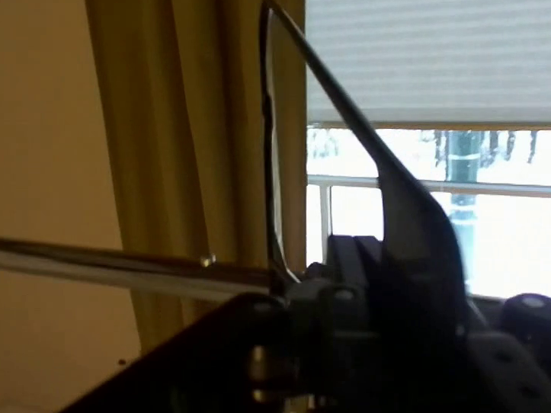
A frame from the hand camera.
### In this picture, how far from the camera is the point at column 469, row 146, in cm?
Maybe 122.8 cm.

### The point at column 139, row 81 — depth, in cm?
Somewhere near 115.9 cm.

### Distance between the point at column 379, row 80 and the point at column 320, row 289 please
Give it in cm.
Just about 101.2 cm.

